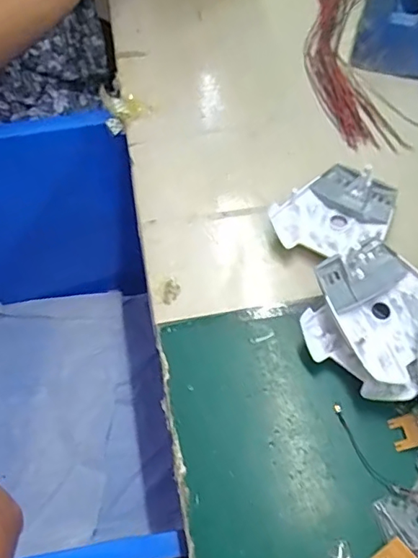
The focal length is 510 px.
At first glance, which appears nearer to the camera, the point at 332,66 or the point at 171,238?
the point at 171,238

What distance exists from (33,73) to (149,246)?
1.121ft

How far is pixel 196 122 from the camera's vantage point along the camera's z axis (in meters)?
0.57

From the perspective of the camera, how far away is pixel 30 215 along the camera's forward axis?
30.29 inches

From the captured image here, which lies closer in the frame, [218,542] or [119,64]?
[218,542]

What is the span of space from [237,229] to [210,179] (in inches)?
2.58

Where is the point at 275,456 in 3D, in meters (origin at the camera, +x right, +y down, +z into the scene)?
(0.052, 0.138, 0.366)

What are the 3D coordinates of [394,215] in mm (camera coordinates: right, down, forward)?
(171, -53, 467)

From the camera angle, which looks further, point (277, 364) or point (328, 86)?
point (328, 86)

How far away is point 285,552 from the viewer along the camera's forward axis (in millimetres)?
325

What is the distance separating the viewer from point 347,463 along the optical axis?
0.36 meters

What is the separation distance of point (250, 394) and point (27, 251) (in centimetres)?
55.4

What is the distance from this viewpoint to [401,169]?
50.1 cm

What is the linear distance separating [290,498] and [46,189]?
1.794 feet

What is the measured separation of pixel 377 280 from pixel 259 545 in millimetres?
222

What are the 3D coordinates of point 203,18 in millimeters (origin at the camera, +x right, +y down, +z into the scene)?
(-2, -294, 651)

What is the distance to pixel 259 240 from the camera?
1.555ft

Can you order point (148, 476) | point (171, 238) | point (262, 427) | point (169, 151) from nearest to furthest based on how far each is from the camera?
point (262, 427), point (171, 238), point (169, 151), point (148, 476)

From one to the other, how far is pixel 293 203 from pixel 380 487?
0.26 meters

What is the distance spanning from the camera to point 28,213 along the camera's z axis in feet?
2.51

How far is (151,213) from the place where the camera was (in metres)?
0.50

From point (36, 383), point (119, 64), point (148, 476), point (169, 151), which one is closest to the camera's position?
point (169, 151)

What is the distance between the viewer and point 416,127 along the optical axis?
1.697 feet
